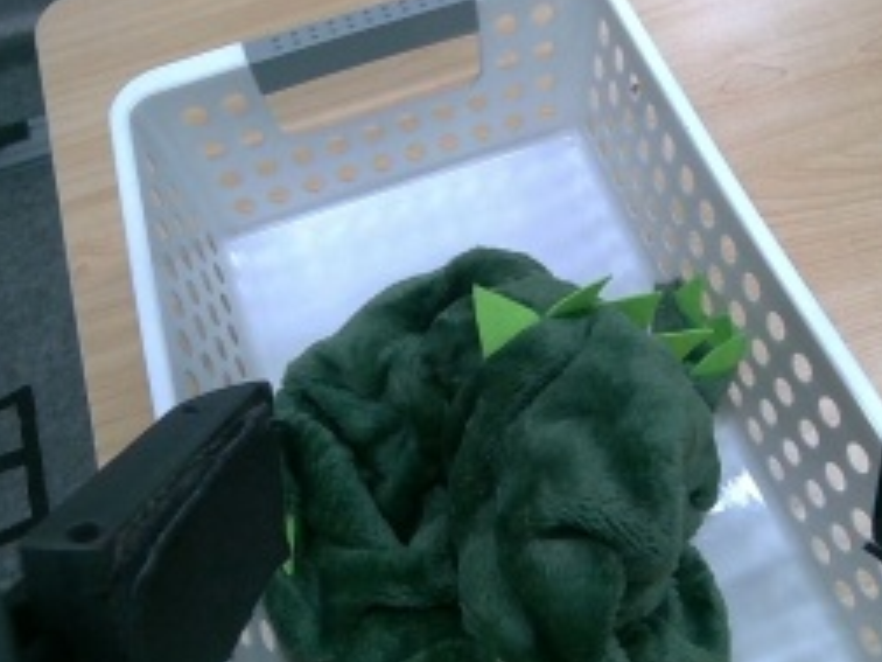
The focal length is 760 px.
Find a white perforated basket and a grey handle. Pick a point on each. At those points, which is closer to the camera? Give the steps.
White perforated basket: pixel (547, 159), depth ≈ 31.2 cm
Grey handle: pixel (316, 50), depth ≈ 25.2 cm
Depths: 25.2 < 31.2
Answer: grey handle
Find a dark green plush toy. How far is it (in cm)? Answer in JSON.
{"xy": [498, 614], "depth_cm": 15.4}
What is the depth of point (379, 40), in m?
0.26
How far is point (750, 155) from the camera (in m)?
0.31
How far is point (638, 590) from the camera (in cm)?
17.5
